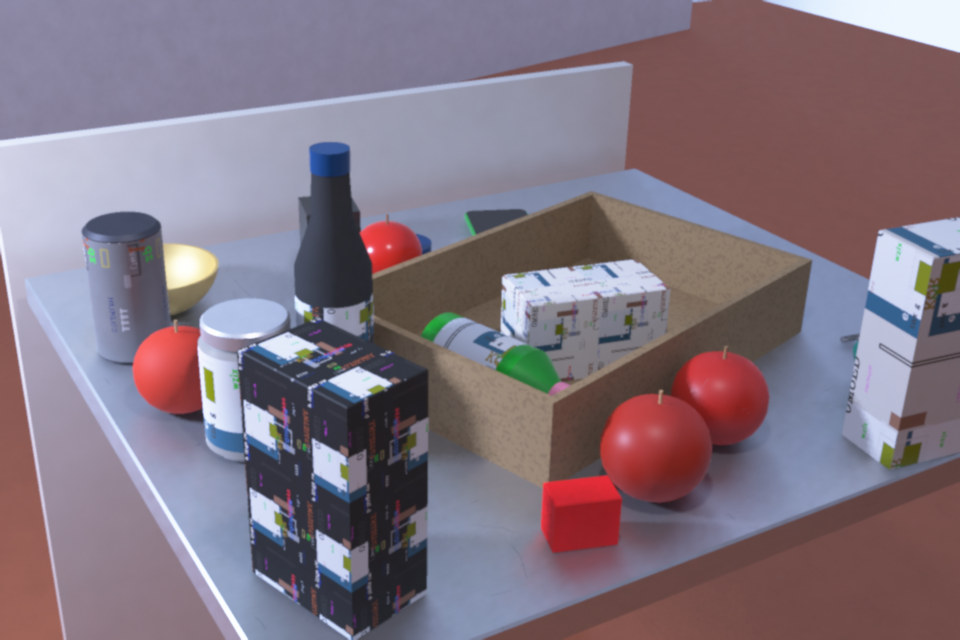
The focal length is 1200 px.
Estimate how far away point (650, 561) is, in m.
0.821
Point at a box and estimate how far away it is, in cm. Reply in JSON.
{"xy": [585, 313], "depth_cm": 101.8}
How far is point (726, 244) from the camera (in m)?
1.167
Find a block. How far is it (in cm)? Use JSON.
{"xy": [580, 513], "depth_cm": 81.6}
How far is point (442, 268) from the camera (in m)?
1.118
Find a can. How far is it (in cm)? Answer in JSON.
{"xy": [125, 282], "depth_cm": 101.8}
